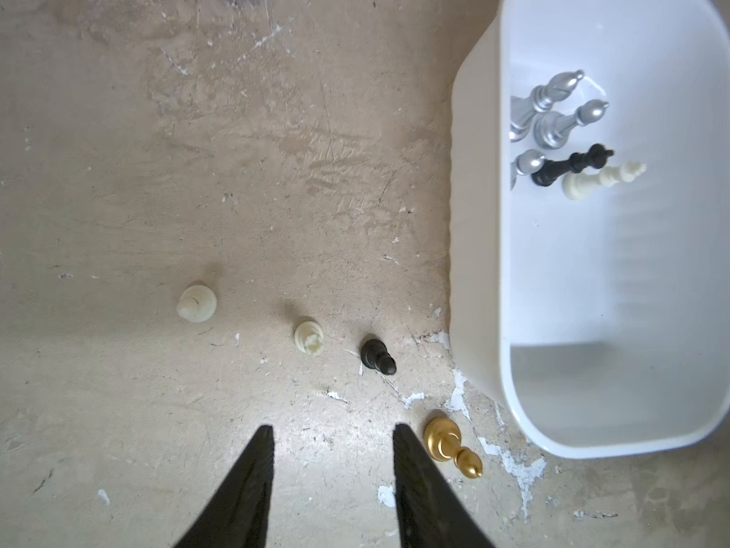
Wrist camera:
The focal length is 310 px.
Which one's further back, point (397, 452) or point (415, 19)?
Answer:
point (415, 19)
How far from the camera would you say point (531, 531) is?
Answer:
about 237 millimetres
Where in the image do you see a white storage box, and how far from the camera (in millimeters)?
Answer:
(612, 308), 252 millimetres
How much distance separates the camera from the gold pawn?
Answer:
about 199 millimetres
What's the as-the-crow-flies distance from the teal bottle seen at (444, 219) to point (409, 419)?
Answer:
I can't find the teal bottle in this picture.
